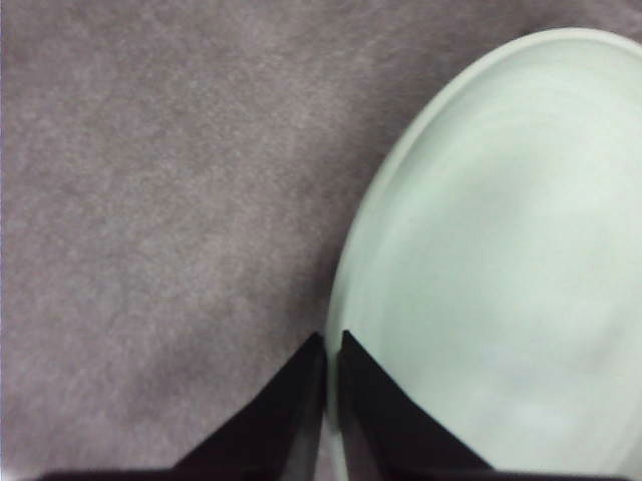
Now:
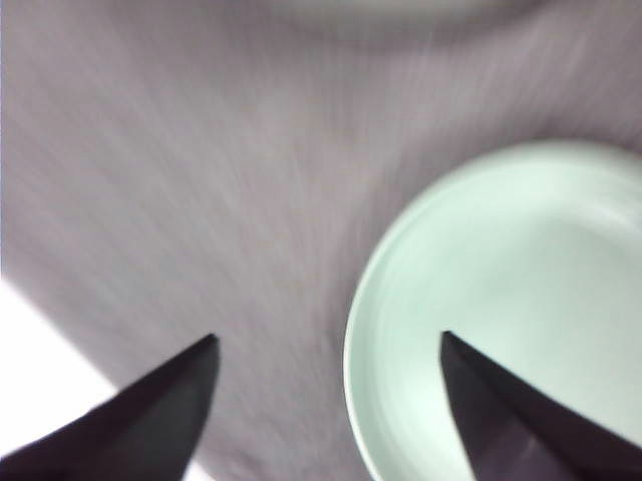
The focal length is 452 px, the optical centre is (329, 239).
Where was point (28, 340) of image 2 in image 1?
out of view
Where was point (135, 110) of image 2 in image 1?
out of view
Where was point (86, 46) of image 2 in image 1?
out of view
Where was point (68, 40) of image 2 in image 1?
out of view
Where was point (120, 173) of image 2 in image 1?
out of view
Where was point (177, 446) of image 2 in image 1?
on the gripper
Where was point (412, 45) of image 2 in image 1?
out of view
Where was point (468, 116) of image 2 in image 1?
out of view
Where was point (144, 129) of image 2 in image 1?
out of view
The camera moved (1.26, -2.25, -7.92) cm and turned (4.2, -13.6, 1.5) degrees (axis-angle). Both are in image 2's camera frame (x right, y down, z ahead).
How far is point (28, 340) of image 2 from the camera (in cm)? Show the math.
In image 1: out of view, so can't triangulate
Depth ~ 24.7 cm
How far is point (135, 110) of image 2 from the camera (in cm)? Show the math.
In image 1: out of view, so can't triangulate
Depth ~ 25.0 cm
